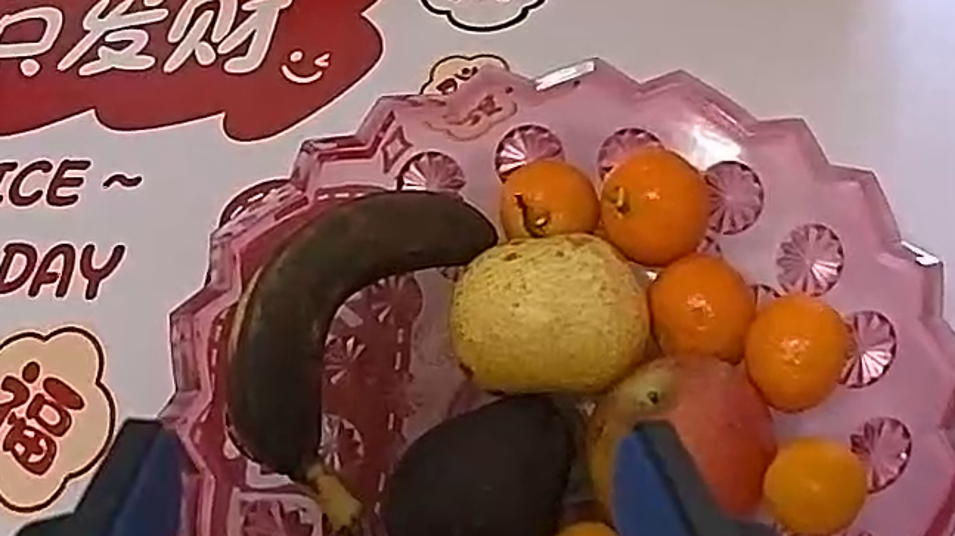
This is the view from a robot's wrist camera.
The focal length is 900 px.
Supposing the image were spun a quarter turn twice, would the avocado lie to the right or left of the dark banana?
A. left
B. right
A.
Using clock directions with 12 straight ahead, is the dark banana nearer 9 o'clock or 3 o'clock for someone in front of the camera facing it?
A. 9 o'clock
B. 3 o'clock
B.
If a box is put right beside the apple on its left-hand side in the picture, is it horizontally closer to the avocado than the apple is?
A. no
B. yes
B.
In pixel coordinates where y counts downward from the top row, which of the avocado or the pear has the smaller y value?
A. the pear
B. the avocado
A.
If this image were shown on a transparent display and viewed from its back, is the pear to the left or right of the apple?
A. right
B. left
A.
